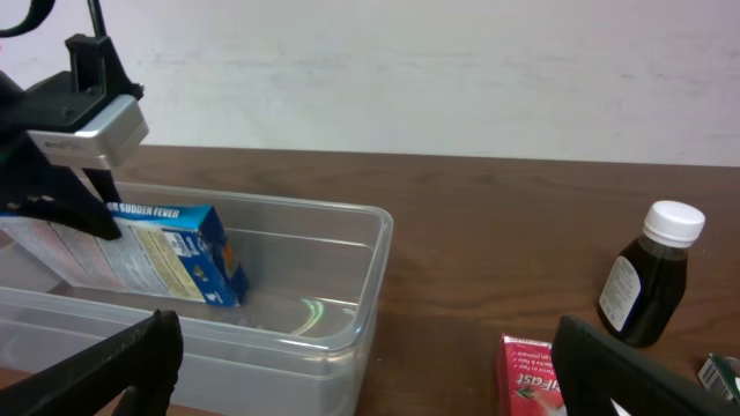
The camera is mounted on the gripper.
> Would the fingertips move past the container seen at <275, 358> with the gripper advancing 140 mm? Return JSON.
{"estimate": true}
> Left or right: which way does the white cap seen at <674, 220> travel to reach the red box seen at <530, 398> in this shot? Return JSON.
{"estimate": "left"}
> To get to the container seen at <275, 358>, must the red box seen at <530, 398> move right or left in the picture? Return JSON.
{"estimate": "left"}
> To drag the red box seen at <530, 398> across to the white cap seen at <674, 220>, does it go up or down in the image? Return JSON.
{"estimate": "up"}
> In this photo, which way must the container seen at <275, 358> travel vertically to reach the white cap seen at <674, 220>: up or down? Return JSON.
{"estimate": "up"}
